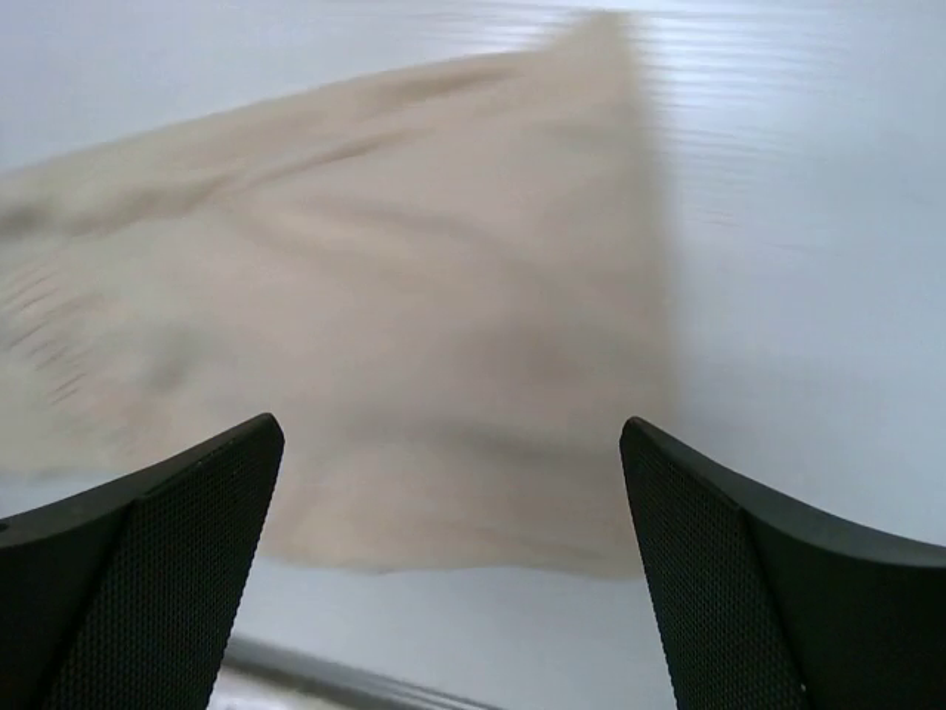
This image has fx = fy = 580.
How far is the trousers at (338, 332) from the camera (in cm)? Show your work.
Physical size ~ 27.0 cm
Edges: (338, 85), (338, 565)
Size in the image = 565 - 85 = 480 px
Depth = focal length * physical size / size in the image = 580 * 27.0 / 480 = 32.6 cm
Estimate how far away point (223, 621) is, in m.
0.12
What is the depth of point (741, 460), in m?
0.28
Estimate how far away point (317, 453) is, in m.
0.34
